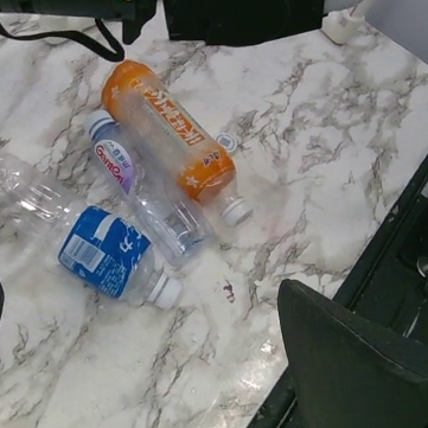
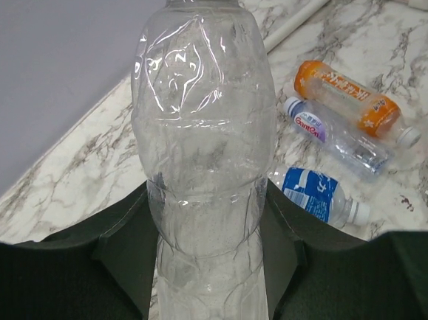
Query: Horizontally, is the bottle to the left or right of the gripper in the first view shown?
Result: left
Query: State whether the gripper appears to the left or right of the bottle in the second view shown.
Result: left
